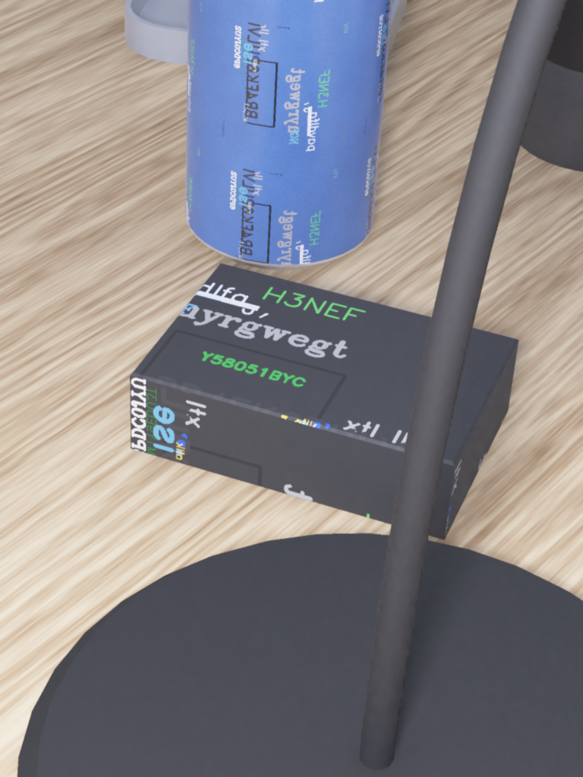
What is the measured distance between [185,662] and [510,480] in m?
0.133

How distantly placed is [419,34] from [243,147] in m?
0.208

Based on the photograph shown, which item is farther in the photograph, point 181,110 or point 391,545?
point 181,110

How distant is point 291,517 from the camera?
1.638ft

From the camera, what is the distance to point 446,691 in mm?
424

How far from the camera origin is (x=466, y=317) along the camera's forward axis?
332 mm

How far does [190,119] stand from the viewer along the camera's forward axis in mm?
587

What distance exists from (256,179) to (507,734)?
22.9 centimetres

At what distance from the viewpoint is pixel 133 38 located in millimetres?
725

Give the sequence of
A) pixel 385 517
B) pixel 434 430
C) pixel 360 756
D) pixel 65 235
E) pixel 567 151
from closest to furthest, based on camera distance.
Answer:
pixel 434 430, pixel 360 756, pixel 385 517, pixel 65 235, pixel 567 151

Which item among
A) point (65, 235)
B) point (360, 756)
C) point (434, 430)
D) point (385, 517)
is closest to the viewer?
point (434, 430)

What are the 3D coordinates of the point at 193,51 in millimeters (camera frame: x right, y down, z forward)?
(-32, -109, 570)

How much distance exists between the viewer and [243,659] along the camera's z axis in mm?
429

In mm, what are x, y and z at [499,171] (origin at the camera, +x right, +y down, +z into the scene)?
(37, -39, 315)

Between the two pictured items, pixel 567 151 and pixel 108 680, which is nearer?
pixel 108 680

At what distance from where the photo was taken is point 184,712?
0.414 m

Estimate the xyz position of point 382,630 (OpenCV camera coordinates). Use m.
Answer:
(0.020, 0.052, 0.378)

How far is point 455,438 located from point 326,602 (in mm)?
67

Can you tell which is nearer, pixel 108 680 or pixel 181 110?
pixel 108 680

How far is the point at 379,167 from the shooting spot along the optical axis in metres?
0.660

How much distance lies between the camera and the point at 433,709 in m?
0.419

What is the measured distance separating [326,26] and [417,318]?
0.095 metres

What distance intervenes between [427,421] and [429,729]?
0.329 feet
